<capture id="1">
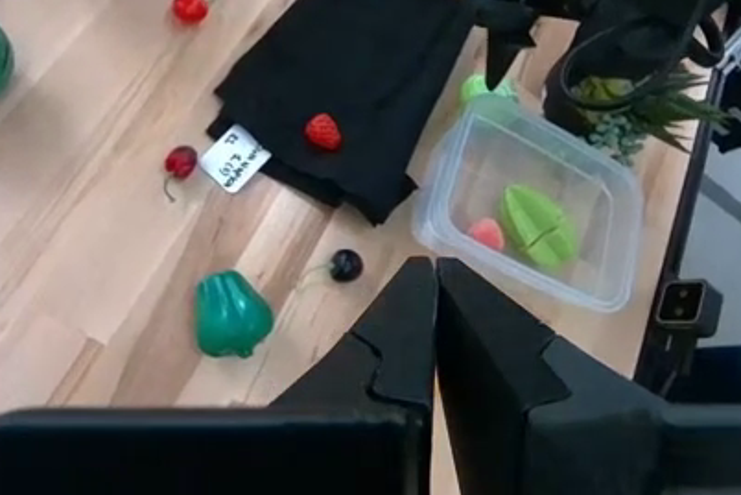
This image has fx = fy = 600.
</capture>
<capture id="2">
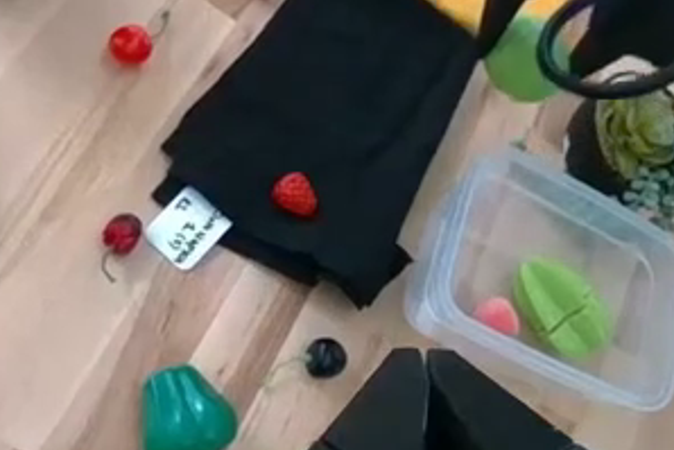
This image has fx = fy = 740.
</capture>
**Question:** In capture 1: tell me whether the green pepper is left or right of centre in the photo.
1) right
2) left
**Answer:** 2)

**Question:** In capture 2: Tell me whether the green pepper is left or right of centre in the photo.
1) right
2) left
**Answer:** 2)

